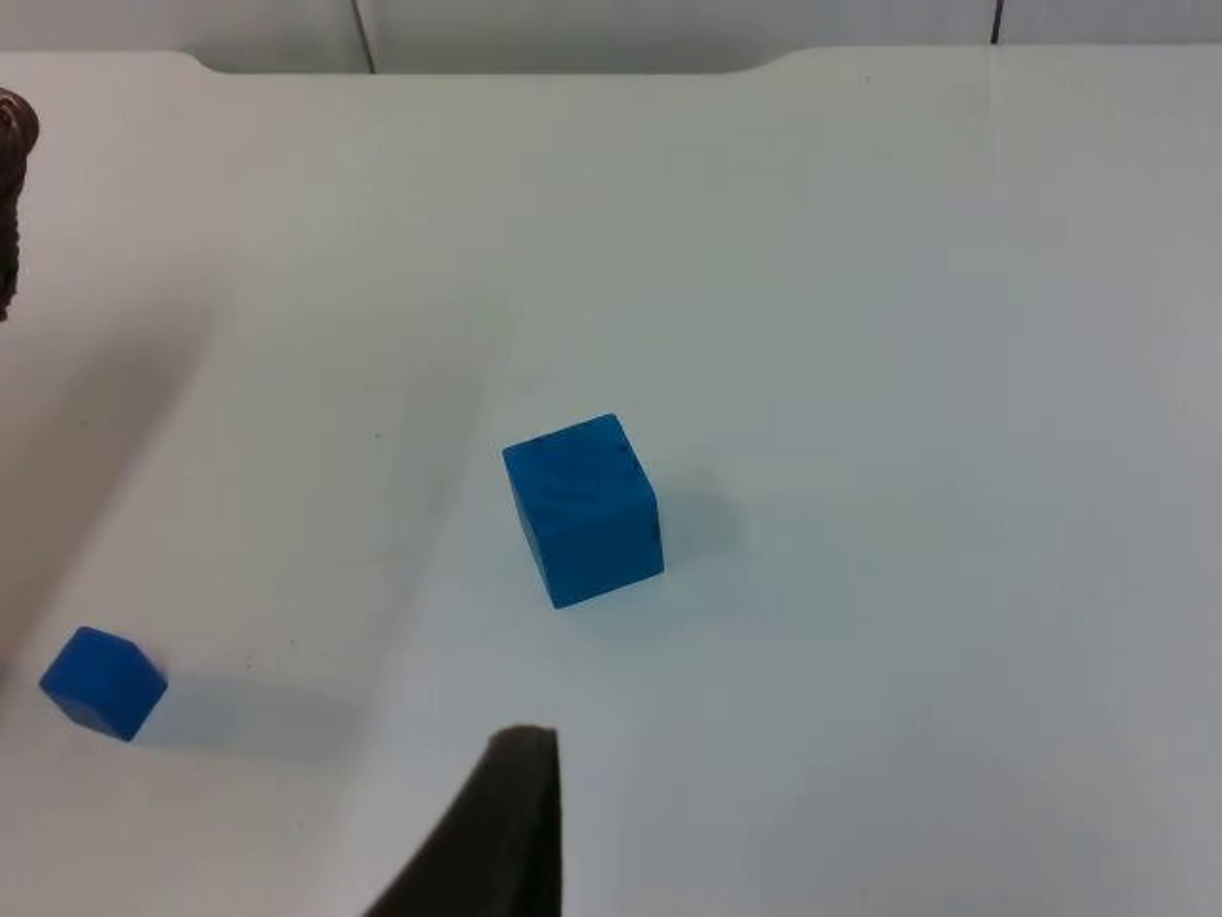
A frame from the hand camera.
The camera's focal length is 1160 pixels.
I'm wondering whether the small blue block @ <104, 682> is less wide than 2 centimetres. True or false? False
Give the depth of the small blue block @ <104, 682> relative to the camera. I need it in centimetres. 43.7 centimetres
